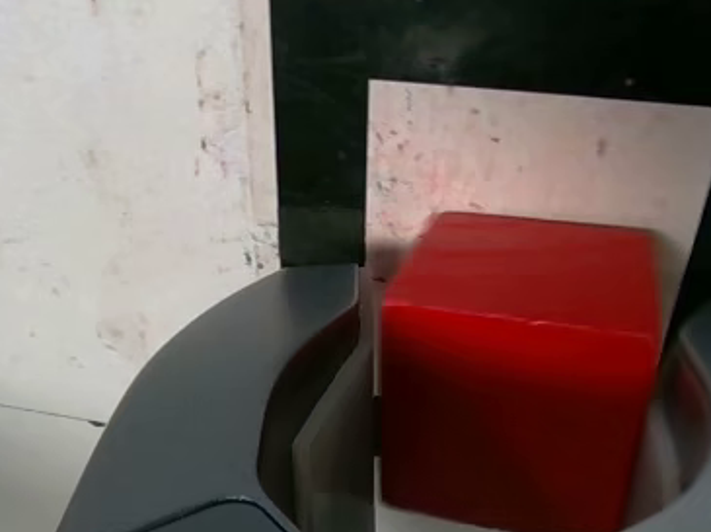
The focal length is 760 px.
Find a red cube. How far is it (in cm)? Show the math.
Pixel: (521, 340)
Edges: (381, 365), (650, 390)
Size in the image = √((650 − 381)² + (390 − 365)²) = 270 px
Physical size ≈ 3.8 cm
Depth = focal length × physical size / size in the image = 760 × 3.8 / 270 = 10.7 cm
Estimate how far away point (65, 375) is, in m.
0.192
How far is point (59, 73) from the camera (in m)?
0.146
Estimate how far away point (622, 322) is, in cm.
10.5
